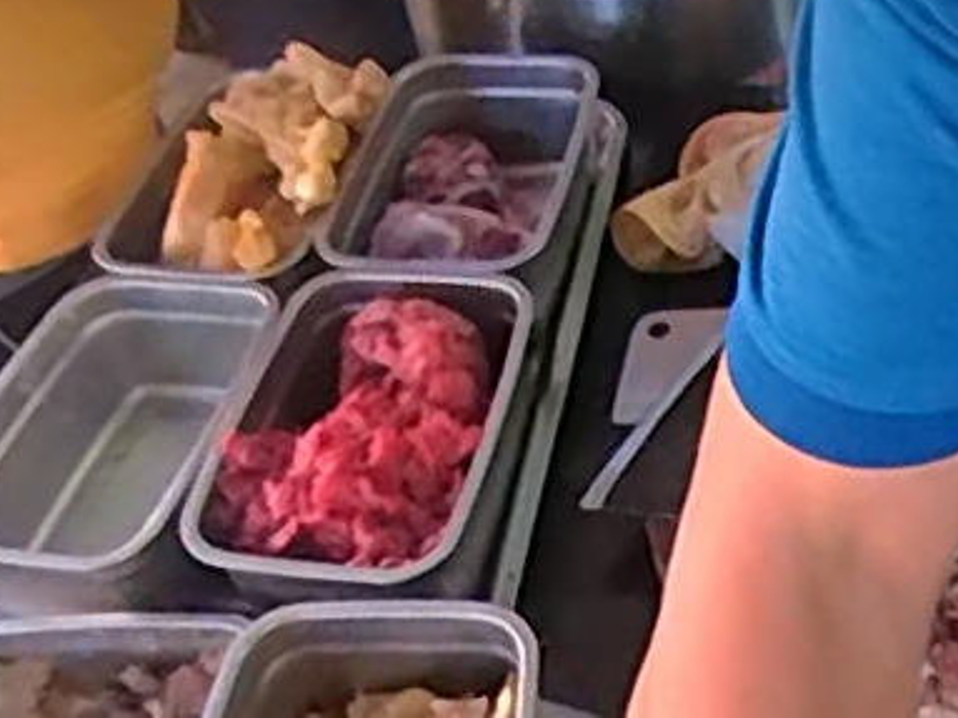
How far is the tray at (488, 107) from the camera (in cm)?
91.6
